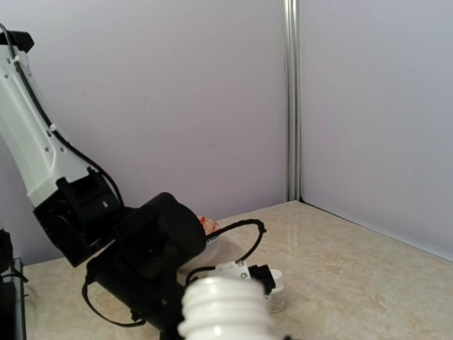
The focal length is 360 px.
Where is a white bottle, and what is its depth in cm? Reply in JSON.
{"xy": [224, 308], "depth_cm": 8.4}
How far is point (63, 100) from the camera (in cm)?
69.2
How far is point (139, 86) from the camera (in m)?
0.77
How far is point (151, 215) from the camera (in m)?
0.33
